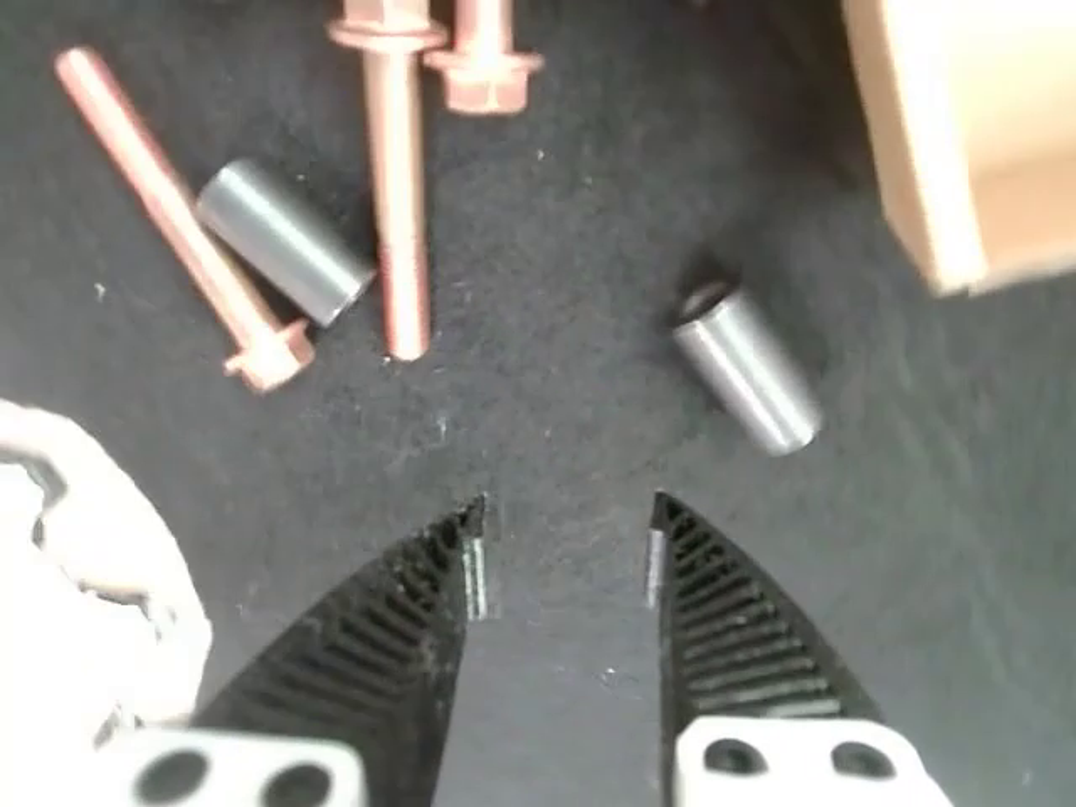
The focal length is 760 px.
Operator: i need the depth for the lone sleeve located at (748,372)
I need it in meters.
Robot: 0.173 meters
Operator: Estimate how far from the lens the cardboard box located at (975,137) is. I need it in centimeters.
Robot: 15.2 centimeters
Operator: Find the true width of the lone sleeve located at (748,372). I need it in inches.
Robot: 0.7 inches
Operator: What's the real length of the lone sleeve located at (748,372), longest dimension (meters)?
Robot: 0.047 meters
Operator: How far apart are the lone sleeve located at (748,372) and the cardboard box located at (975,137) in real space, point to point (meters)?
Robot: 0.064 meters
